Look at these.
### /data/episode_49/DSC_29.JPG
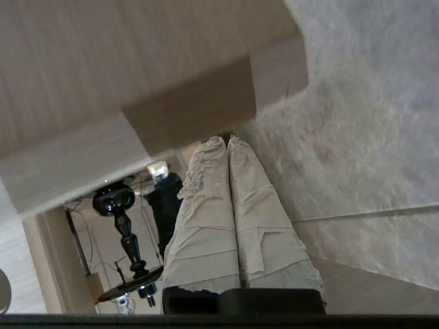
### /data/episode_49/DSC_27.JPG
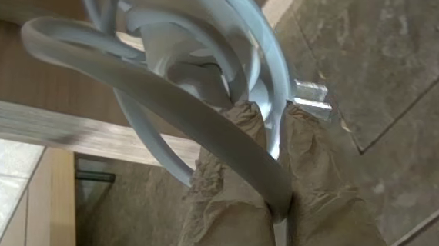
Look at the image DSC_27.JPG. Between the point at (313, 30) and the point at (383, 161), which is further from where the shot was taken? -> the point at (313, 30)
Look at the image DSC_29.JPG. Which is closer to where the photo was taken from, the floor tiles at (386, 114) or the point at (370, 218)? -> the floor tiles at (386, 114)
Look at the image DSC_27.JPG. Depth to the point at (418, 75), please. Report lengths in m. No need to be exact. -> 0.39 m
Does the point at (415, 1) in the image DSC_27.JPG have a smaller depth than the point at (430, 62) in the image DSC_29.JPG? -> no
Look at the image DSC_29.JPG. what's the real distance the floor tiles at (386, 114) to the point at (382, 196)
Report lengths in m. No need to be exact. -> 0.08 m
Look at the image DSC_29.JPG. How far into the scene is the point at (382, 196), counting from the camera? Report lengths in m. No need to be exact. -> 0.23 m
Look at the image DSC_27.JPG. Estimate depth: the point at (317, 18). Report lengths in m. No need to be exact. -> 0.52 m
